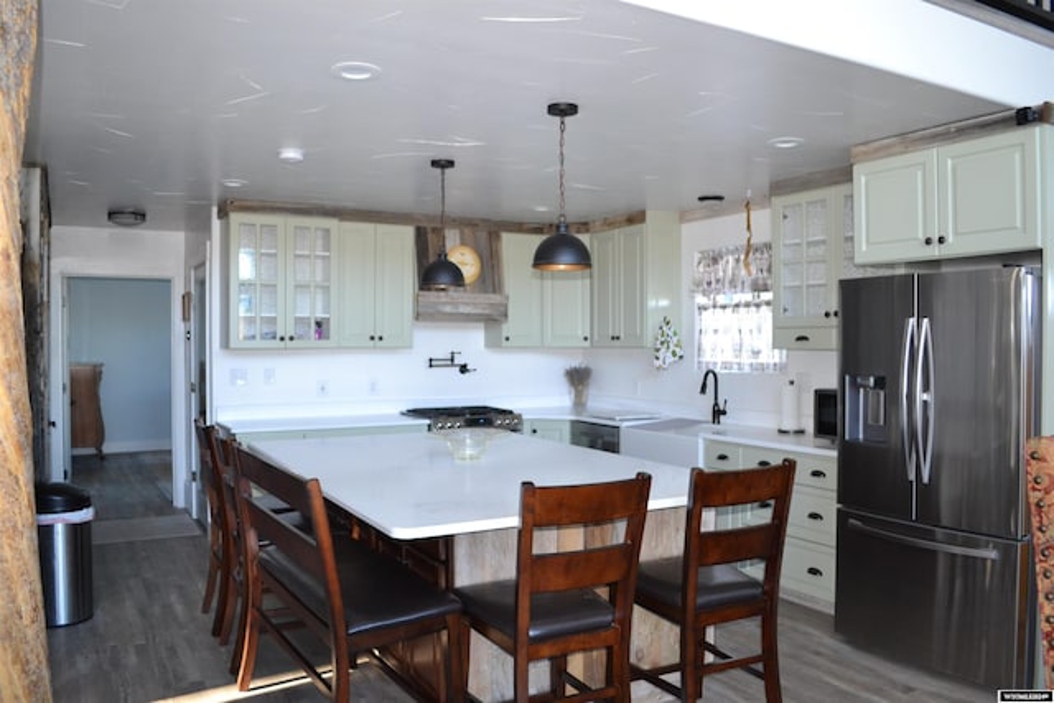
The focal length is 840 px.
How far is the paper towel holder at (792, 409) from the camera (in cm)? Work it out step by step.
Edges: (787, 379), (791, 433)
Physical size ≈ 32.3 cm
Size in pixels = √((791 − 787)² + (433 − 379)²) = 54 px
Distance from the camera = focal length × physical size ÷ size in pixels = 840 × 32.3 ÷ 54 = 502.4 cm
